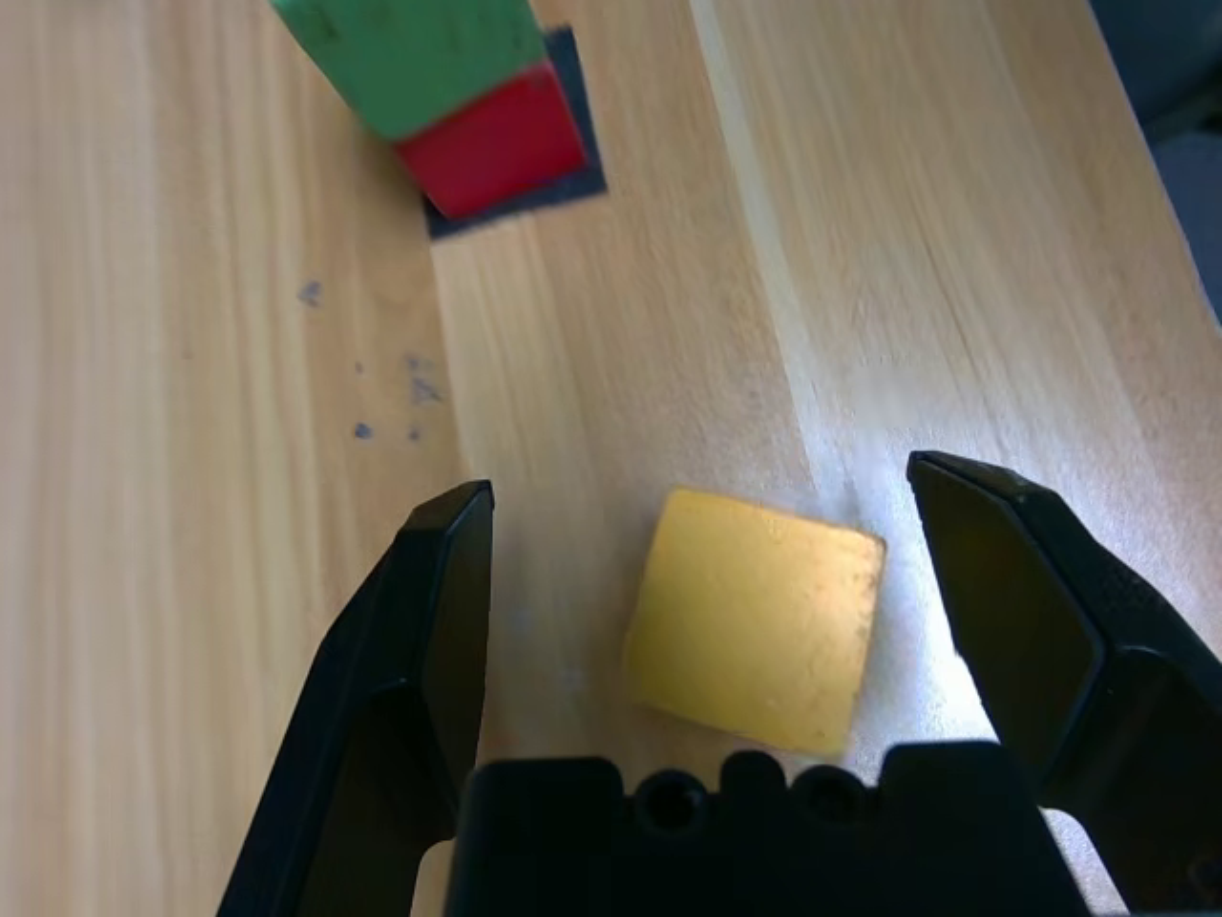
The distance from the camera to the matte yellow cube seen at (753, 618) is 5 inches.
